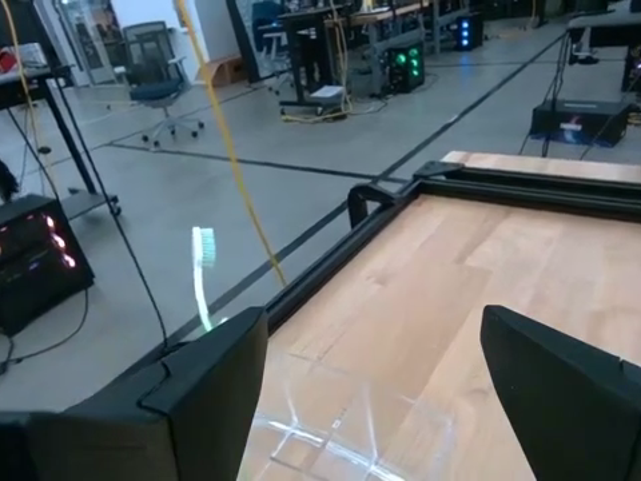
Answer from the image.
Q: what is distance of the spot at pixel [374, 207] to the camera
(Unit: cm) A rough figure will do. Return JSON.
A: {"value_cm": 64}
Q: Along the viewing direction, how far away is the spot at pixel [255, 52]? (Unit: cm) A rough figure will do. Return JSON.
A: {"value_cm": 559}
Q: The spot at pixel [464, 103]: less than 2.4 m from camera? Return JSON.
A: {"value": false}
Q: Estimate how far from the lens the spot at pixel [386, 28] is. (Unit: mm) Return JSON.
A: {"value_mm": 4677}
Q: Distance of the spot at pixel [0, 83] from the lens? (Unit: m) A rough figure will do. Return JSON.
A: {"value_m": 2.34}
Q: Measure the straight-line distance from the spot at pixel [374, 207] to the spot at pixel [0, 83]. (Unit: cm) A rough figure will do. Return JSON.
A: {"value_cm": 259}
